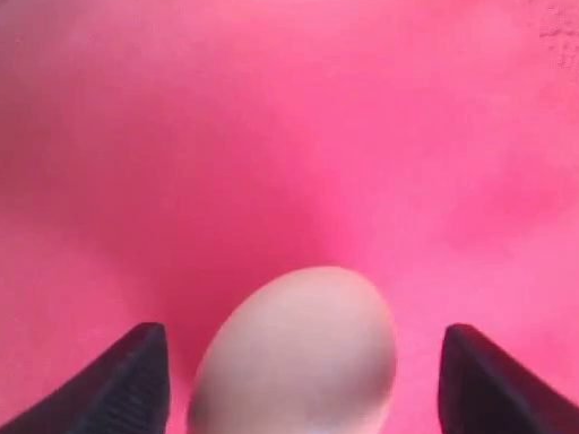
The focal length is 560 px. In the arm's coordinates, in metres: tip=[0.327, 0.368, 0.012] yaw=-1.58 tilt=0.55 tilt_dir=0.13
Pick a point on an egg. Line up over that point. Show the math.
Egg: pixel (293, 385)
Where the gripper would land: (309, 365)
Offset right in the image ≈ -0.003 m
Offset up in the image ≈ -0.003 m
Image right, in the arm's axes = (cos(yaw), sin(yaw)) = (cos(-1.58), sin(-1.58)) = (-0.009, -1.000)
Image up, in the arm's axes = (-sin(yaw), cos(yaw)) = (1.000, -0.009)
Move = offset right · image right + offset up · image up = -0.003 · (-0.009, -1.000) + (-0.003) · (1.000, -0.009) = (-0.003, 0.003) m
Goal = tip + move = (0.327, 0.368) + (-0.003, 0.003) = (0.324, 0.371) m
Length of the move = √((-0.003)² + 0.003²) = 0.004 m
Lined up already (within 0.02 m)? 0.004 < 0.02, so yes
